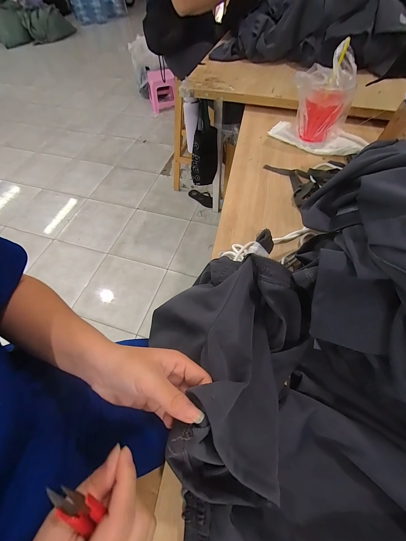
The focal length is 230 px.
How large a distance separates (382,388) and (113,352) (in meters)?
0.329

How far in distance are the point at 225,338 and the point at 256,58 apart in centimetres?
105.5

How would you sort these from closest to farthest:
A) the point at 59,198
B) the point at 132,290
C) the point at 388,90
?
the point at 388,90, the point at 132,290, the point at 59,198

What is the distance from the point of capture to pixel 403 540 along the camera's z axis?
0.249 meters

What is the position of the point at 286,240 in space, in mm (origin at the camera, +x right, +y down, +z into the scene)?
(176, -63, 490)

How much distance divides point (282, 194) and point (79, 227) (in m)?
1.448

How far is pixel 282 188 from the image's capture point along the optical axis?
57.8 centimetres

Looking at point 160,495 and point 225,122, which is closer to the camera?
point 160,495

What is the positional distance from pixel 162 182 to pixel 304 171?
4.664ft

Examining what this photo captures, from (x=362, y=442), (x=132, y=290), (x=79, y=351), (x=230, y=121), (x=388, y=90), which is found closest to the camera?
(x=79, y=351)

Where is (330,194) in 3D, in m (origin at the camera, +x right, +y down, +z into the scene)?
(0.199, -0.119, 0.363)

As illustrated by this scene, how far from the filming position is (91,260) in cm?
142.8

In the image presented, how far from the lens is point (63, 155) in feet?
6.658

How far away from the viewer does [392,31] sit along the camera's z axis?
0.727 meters

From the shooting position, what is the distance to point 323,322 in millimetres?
309

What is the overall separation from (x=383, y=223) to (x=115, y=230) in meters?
1.535

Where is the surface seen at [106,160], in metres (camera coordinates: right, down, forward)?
(-0.825, -0.942, 1.981)

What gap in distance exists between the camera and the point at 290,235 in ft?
1.612

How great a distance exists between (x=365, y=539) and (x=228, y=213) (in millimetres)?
526

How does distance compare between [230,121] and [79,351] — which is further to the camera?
[230,121]

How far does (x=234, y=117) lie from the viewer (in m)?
1.090

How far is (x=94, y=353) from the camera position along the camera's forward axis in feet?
0.814

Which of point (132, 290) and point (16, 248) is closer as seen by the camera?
point (16, 248)
